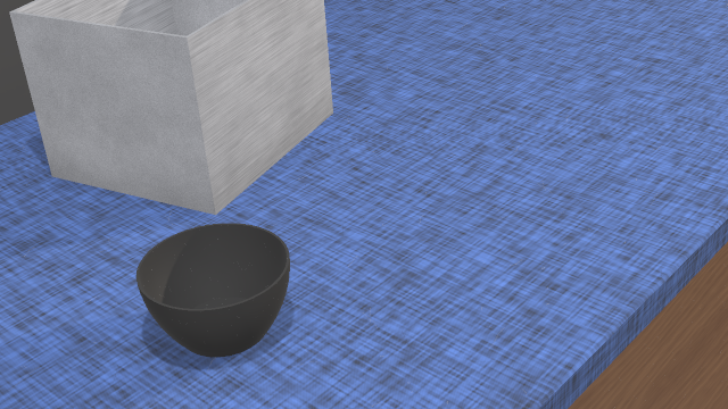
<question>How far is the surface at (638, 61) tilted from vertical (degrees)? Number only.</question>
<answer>90</answer>
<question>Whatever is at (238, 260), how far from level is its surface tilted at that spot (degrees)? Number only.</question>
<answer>69</answer>
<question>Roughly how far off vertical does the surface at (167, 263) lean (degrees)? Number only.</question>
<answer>13</answer>
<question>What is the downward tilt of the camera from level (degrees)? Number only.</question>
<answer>31</answer>
